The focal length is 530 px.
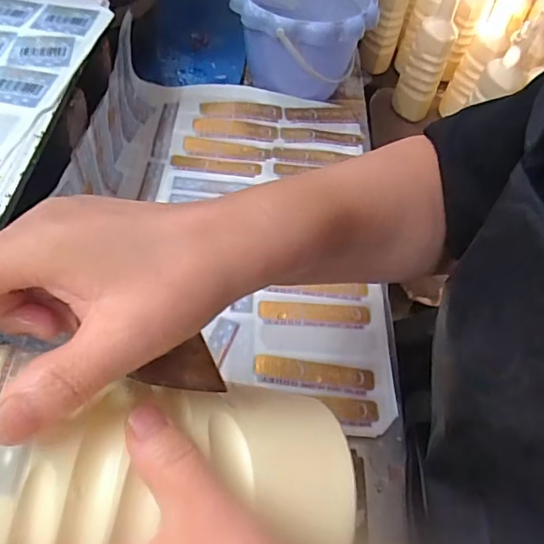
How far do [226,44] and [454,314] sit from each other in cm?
55.6

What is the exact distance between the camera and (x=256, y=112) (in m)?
0.610

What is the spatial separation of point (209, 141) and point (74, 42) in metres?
0.177

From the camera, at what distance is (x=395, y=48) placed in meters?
1.239

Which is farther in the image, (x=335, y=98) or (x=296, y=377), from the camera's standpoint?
(x=335, y=98)

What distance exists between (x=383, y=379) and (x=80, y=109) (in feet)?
1.051

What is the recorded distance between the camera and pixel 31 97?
15.12 inches

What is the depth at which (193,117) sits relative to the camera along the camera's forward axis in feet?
1.922

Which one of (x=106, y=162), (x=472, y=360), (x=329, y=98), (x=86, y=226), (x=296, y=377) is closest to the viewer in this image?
(x=86, y=226)

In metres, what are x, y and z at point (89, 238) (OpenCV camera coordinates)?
(-0.070, -0.013, 0.204)

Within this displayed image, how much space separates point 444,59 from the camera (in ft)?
3.449

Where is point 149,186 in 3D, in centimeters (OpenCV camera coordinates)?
(-12.3, -8.6, 53.4)

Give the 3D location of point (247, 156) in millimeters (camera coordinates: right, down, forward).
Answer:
(-27, -123, 571)

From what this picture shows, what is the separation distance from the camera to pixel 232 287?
0.732 feet

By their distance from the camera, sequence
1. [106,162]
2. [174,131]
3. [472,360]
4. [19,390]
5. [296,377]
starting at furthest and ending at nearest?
[174,131]
[106,162]
[296,377]
[472,360]
[19,390]

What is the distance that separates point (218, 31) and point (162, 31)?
87 millimetres

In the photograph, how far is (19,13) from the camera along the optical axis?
451 millimetres

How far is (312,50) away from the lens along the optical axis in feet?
1.849

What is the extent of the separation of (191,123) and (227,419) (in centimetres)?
41.9

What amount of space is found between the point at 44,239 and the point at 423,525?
26.0 cm

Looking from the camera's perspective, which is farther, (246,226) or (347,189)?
(347,189)

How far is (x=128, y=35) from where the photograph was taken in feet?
1.817

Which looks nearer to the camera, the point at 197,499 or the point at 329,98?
the point at 197,499
